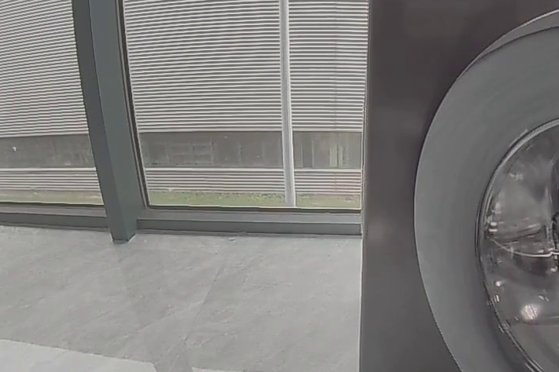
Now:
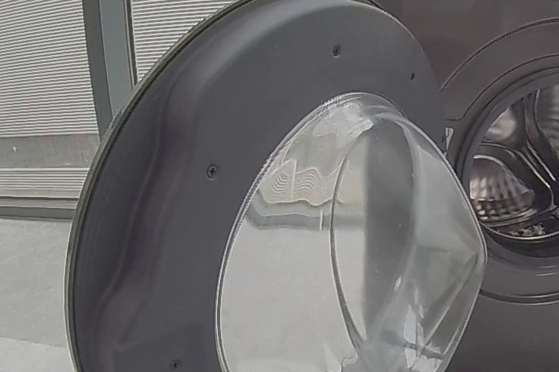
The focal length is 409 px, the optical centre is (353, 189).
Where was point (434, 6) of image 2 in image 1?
[445, 4]
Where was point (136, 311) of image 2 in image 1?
moved
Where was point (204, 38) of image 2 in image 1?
moved
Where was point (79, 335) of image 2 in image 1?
moved
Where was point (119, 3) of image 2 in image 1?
[114, 3]
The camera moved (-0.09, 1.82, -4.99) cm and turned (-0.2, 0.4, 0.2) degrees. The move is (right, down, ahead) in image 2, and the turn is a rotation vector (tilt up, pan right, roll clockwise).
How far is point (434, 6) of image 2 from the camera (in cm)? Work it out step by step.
In image 1: (445, 4)
Lens distortion: too large to triangulate
Depth ≈ 47.7 cm
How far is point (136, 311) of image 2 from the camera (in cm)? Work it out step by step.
In image 1: it moved, so can't triangulate
Depth ≈ 20.5 cm
